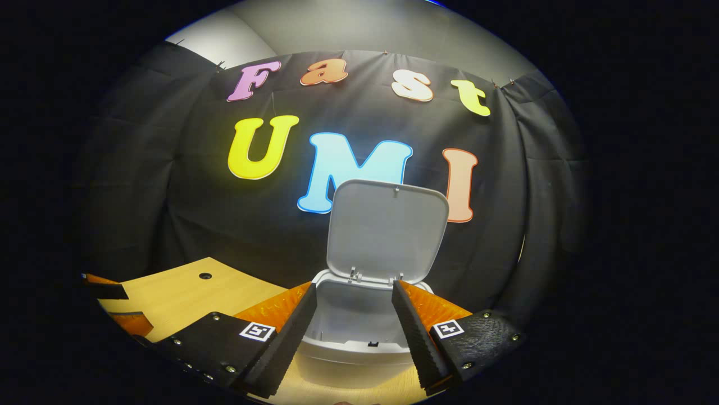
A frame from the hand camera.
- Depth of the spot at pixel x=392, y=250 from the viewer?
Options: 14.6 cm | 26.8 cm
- 26.8 cm
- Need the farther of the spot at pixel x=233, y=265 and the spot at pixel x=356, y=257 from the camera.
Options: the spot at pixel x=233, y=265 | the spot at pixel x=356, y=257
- the spot at pixel x=233, y=265
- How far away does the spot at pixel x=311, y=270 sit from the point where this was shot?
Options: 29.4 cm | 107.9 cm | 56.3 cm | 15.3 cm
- 56.3 cm
